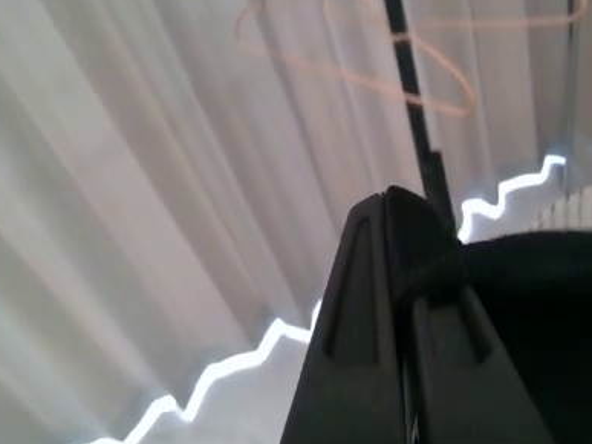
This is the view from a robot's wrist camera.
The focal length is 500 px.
How far off is pixel (20, 435) from pixel (127, 103)?
A. 87.5 cm
B. 173.6 cm
A.
From pixel (351, 68), how far is pixel (296, 274)?
A. 30.1 cm
B. 14.4 cm
C. 63.1 cm
C.
distance from camera to pixel (127, 103)?
A. 56.0 cm
B. 39.9 cm
C. 78.6 cm
D. 110.3 cm
D.
Report the depth value at pixel (582, 219).
A. 138.9 cm
B. 65.7 cm
C. 95.5 cm
D. 201.9 cm
C.
How far back from the lens is pixel (20, 435)?
A. 204.4 cm
B. 129.9 cm
B.
